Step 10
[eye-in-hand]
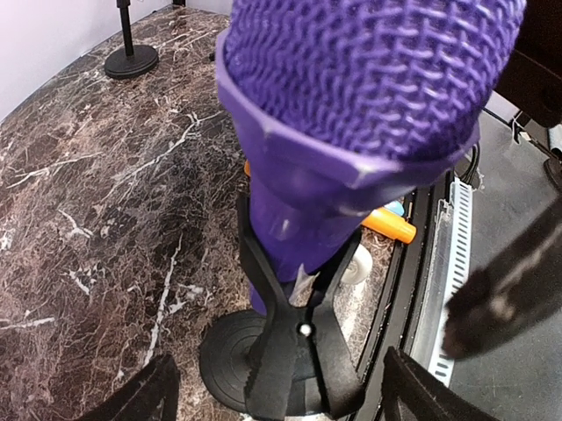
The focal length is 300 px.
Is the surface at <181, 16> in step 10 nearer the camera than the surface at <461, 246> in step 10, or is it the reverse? The surface at <461, 246> in step 10.
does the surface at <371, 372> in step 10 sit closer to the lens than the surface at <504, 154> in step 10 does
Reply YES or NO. YES.
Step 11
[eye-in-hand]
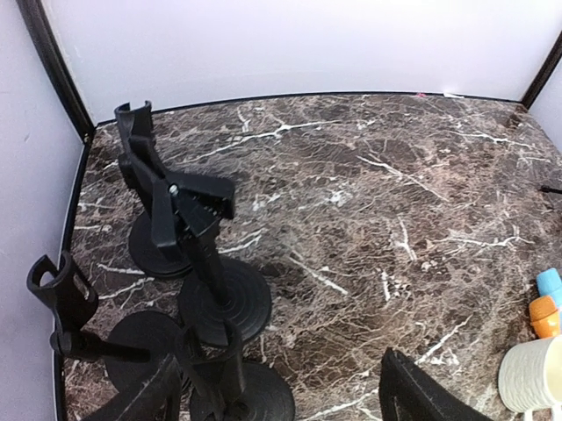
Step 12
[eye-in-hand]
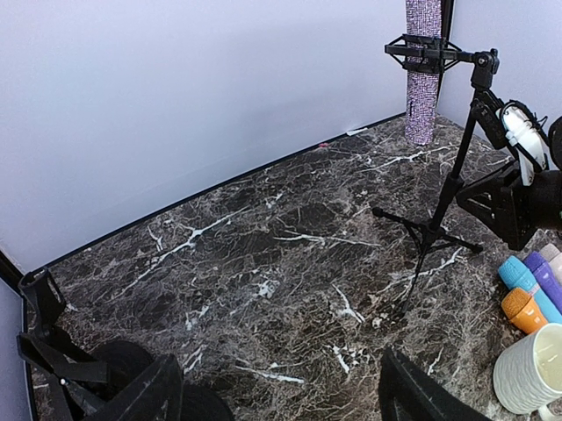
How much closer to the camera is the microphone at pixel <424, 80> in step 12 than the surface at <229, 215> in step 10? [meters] 0.074 m.
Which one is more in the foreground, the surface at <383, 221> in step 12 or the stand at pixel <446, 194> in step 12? The stand at pixel <446, 194> in step 12.
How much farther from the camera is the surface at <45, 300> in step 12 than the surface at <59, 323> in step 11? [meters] 0.059 m.
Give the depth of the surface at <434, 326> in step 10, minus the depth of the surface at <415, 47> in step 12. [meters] 0.053 m.
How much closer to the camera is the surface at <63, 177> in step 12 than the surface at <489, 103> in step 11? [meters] 0.186 m.
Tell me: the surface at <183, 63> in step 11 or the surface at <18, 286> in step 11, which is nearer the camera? The surface at <18, 286> in step 11.
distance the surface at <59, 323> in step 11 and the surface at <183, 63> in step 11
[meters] Approx. 0.467 m.
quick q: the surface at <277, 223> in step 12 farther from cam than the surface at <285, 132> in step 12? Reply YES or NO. NO.
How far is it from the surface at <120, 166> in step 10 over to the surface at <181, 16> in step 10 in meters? Approx. 0.506 m.
